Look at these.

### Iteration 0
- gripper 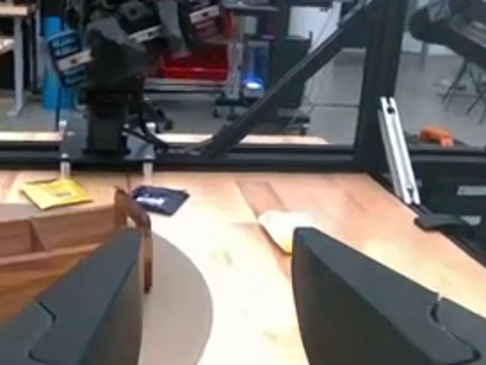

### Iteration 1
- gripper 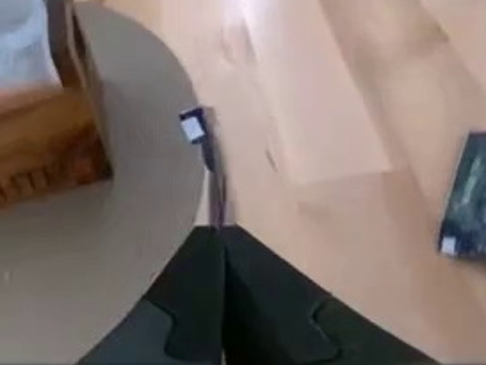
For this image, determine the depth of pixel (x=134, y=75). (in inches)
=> ~11.7 in.
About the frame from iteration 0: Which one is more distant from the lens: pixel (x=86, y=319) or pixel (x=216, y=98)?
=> Pixel (x=216, y=98).
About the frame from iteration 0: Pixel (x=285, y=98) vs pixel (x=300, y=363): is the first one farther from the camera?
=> Yes.
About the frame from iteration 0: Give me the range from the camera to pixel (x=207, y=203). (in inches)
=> ~26.4 in.
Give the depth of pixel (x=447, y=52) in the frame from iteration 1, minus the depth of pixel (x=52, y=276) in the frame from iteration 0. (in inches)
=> -5.5 in.
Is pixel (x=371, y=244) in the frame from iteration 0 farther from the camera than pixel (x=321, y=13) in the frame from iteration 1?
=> Yes.
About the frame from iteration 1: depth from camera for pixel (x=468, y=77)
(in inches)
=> ~10.5 in.
